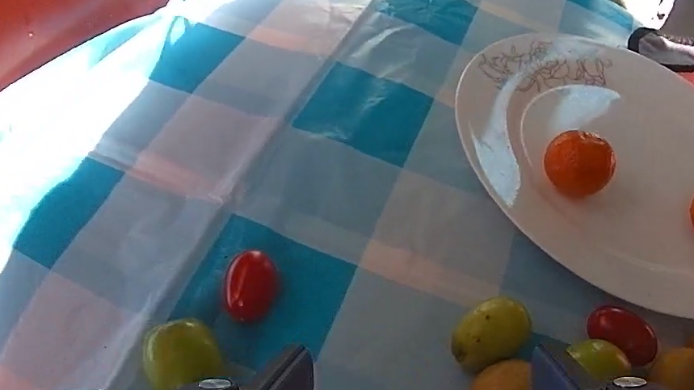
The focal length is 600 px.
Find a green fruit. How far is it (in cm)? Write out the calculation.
Pixel: (494, 329)
Edge pixels: (452, 351), (528, 313)
Span in pixels = √((528 - 452)² + (351 - 313)²) = 85 px
Actual span ≈ 3.1 cm
Distance = focal length × actual span / span in pixels = 600 × 3.1 / 85 = 21.9 cm
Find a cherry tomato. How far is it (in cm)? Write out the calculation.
Pixel: (251, 281)
Edge pixels: (250, 250), (250, 321)
Span in pixels = 321 - 250 = 71 px
Actual span ≈ 2.5 cm
Distance = focal length × actual span / span in pixels = 600 × 2.5 / 71 = 21.1 cm
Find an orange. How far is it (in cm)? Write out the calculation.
Pixel: (578, 161)
Edge pixels: (554, 137), (603, 186)
Span in pixels = √((603 - 554)² + (186 - 137)²) = 69 px
Actual span ≈ 3.3 cm
Distance = focal length × actual span / span in pixels = 600 × 3.3 / 69 = 28.7 cm
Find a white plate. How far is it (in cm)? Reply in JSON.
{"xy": [628, 237], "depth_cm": 27.3}
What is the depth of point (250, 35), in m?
0.311
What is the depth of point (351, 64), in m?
0.311
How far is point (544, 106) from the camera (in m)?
0.322
